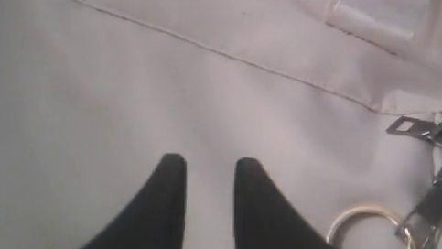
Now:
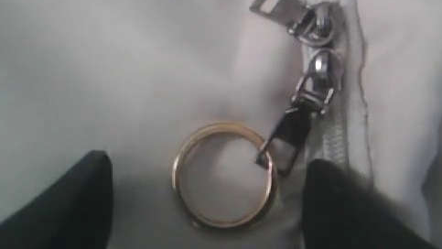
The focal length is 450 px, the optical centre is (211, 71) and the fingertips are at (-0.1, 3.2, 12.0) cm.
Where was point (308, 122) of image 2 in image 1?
out of view
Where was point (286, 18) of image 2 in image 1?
[422, 133]
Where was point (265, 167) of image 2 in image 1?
[404, 240]
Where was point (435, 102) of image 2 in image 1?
out of view
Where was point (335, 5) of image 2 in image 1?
out of view
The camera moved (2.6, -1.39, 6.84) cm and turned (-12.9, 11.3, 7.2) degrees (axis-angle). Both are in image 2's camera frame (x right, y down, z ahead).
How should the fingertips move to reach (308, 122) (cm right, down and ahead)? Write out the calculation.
Same point in image 1: out of view, so can't triangulate
Estimated depth ~ 12.2 cm
Right of the camera = (x - centre x) * depth / focal length = (308 - 211) * 12.2 / 450 = 2.6 cm
Down from the camera = (y - centre y) * depth / focal length = (122 - 71) * 12.2 / 450 = 1.4 cm
Offset = (right, down, depth) - fingertips = (2.6, 1.4, 12.2) - (-0.1, 3.2, 12.0) = (2.7, -1.8, 0.2) cm
If I closed now, would that point be between the fingertips? maybe
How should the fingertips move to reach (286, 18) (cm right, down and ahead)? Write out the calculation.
Same point in image 1: (422, 133)
Lens distortion: small
Without the rotation = (422, 133) rotated by (12.9, -11.3, -7.2) degrees = (321, 11)
Disparity in x = 321 - 286 = 35 px
Pixels from centre = 321 - 211 = 110 px
Depth = (focal length * move right - pixels from centre * move ahead) / disparity = (450 * 2.6 - 110 * 6.84) / 35 = (1170 - 752.4) / 35 = 417.6 / 35 = 11.9 cm
Right of the camera = (x - centre x) * depth / focal length = (286 - 211) * 11.9 / 450 = 2.0 cm
Down from the camera = (y - centre y) * depth / focal length = (18 - 71) * 11.9 / 450 = -1.4 cm
Offset = (right, down, depth) - fingertips = (2.0, -1.4, 11.9) - (-0.1, 3.2, 12.0) = (2.1, -4.6, -0.1) cm
If I closed now, would that point be between the fingertips? no
